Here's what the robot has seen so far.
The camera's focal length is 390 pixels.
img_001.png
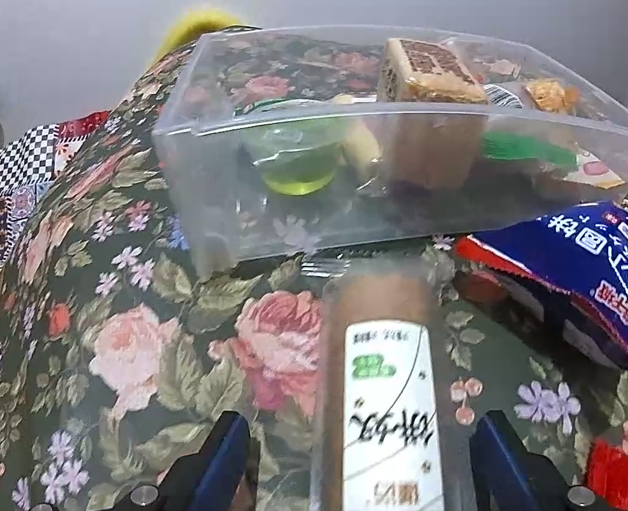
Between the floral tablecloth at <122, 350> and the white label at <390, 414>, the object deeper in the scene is the floral tablecloth.
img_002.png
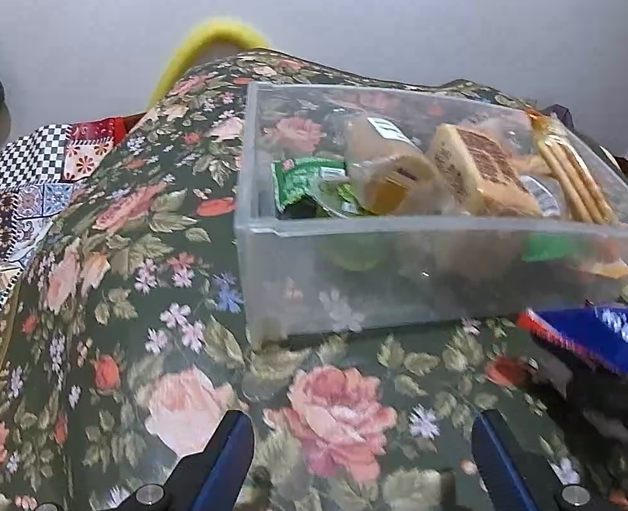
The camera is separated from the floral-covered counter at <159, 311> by 20 cm.
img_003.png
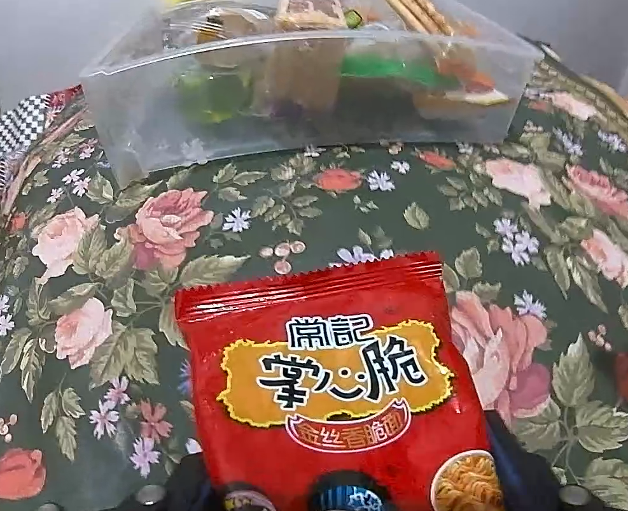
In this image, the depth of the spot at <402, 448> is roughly 8 cm.
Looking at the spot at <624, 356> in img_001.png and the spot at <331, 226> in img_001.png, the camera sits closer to the spot at <624, 356> in img_001.png.
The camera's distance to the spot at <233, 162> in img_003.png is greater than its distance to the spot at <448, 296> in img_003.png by 7 cm.
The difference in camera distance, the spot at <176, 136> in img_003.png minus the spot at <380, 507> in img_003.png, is 13 cm.
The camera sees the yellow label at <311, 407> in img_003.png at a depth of 9 cm.
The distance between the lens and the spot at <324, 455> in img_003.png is 8 cm.
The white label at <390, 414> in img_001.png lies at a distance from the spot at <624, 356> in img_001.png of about 8 cm.
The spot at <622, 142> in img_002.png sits 163 cm from the camera.
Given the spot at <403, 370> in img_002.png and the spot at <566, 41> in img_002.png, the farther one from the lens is the spot at <566, 41> in img_002.png.
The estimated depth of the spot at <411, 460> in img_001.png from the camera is 8 cm.
